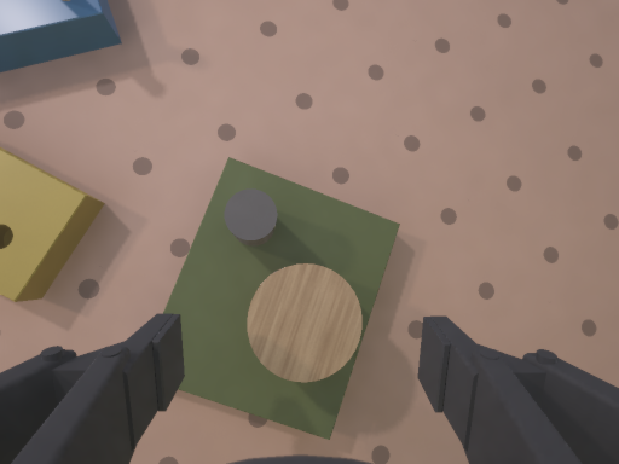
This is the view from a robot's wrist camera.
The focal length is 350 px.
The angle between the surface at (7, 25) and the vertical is 89 deg.
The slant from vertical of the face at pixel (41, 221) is 90 deg.
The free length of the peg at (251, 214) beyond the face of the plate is 0.031 m.
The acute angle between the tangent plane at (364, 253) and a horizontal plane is 0 deg.
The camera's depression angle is 80 deg.
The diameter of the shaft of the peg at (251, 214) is 0.022 m.
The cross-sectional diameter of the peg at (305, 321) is 0.048 m.
